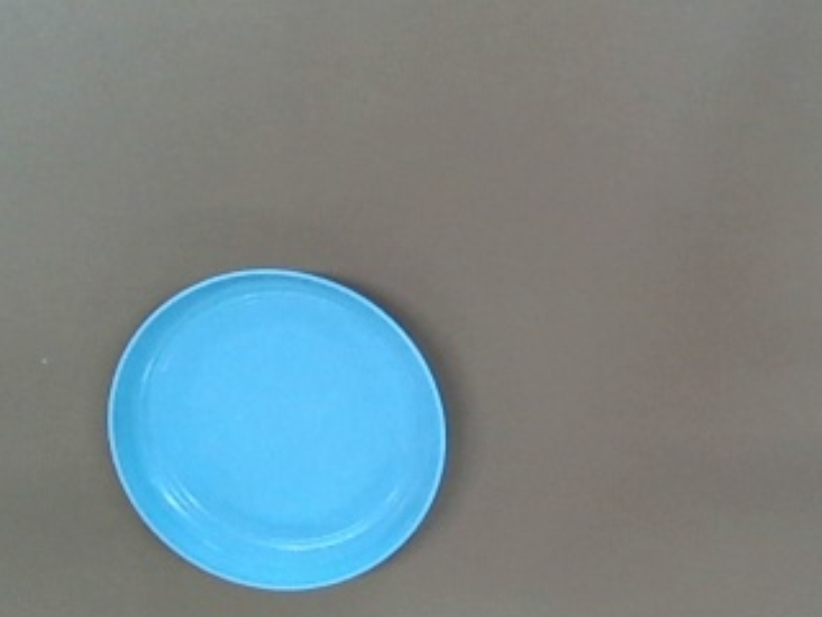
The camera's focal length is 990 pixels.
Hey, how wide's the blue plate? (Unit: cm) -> roughly 20.0 cm
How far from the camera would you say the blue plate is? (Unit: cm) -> roughly 59.9 cm
